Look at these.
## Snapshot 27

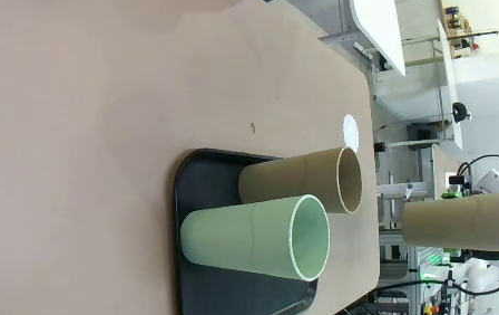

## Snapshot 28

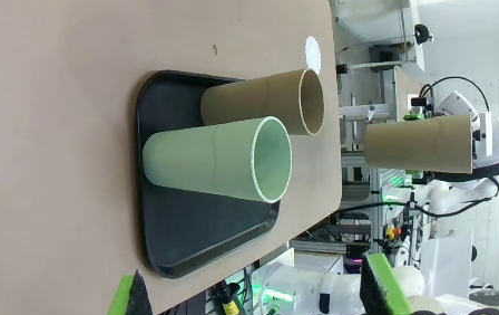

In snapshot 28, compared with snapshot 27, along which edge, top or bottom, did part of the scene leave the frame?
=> Top.
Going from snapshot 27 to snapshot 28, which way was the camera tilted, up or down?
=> Down.
